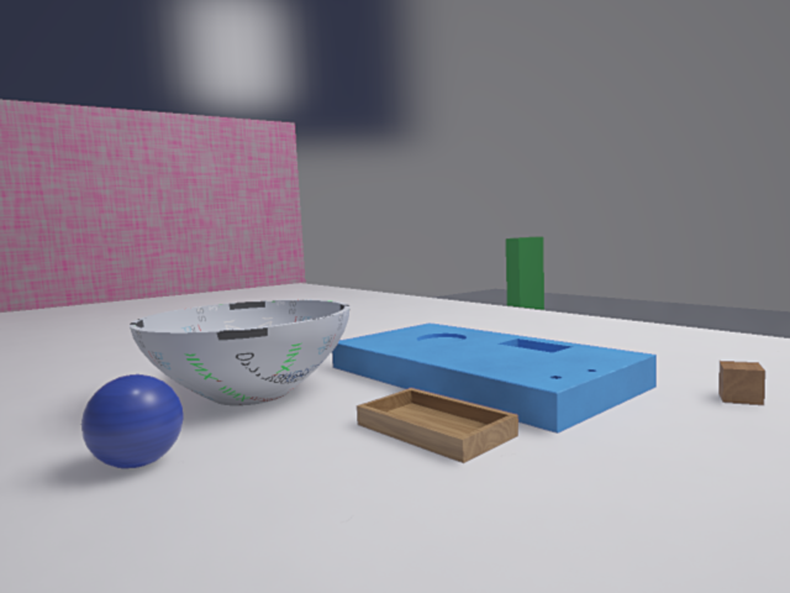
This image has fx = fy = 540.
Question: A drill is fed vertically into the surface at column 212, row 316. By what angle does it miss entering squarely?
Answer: 73 degrees.

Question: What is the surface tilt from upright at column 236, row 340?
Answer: 12 degrees.

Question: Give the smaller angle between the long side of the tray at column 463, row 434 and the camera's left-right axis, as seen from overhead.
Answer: 47 degrees.

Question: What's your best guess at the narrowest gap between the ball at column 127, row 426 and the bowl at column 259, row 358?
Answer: 29 mm.

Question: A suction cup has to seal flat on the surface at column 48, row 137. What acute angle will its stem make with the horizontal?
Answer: 0 degrees.

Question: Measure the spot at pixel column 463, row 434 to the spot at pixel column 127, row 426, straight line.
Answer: 152 mm.

